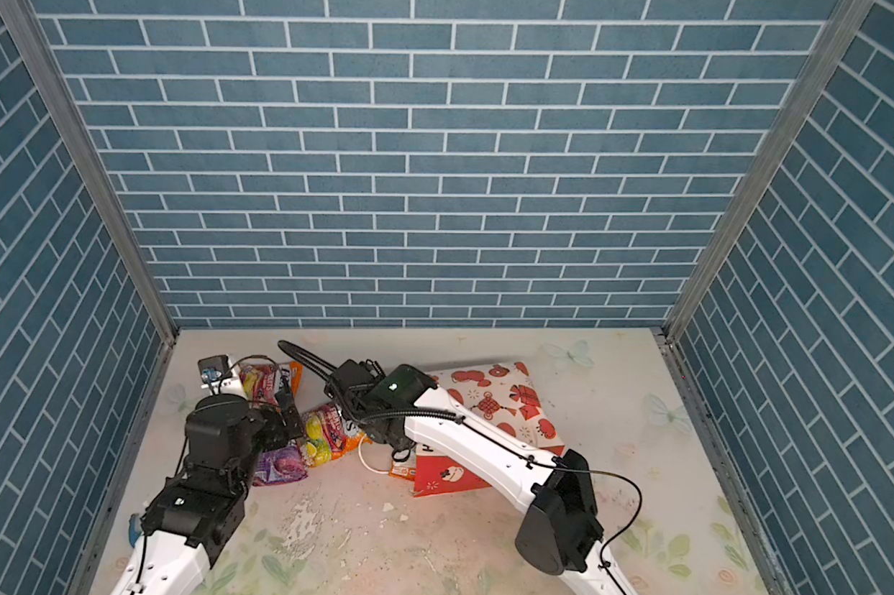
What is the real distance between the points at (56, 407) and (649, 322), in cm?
125.2
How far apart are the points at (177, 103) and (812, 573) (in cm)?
130.7
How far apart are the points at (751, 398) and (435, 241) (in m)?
0.686
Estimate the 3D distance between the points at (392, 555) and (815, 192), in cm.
91.6
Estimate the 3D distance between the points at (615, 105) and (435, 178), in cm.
32.5
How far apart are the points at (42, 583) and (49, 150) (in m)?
0.703
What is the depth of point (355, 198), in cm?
102.4
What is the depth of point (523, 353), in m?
1.228
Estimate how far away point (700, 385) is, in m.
1.194
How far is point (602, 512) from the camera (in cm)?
96.0
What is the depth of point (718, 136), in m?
0.933
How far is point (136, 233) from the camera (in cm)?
108.5
